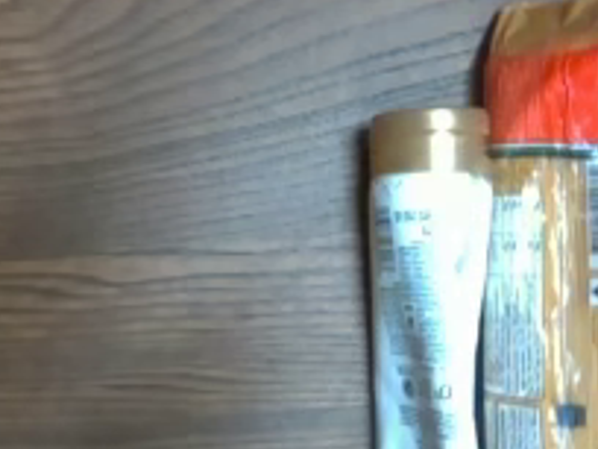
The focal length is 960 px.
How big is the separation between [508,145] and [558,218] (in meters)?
0.035

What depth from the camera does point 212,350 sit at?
0.411 m

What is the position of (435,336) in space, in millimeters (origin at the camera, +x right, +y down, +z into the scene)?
(51, 42, 377)

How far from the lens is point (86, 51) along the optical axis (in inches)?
16.12

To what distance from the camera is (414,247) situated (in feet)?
1.243

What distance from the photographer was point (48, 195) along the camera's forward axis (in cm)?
40.5

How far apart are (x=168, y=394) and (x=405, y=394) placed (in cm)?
10.0

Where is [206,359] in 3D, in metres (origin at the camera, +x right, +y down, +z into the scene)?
(-0.041, 0.057, 0.411)

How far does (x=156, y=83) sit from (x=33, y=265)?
3.76 inches

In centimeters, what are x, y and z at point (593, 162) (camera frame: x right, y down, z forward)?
(11.1, -2.4, 37.9)

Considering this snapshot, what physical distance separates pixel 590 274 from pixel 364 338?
0.315 ft

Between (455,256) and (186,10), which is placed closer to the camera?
(455,256)

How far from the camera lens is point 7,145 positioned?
404 mm

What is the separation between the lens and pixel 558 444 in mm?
385

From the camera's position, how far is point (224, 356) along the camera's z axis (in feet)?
1.351

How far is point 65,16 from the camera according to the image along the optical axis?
409 millimetres

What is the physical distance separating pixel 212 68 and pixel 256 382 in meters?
0.137

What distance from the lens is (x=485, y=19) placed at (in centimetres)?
42.9

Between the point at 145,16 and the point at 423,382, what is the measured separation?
0.194 metres
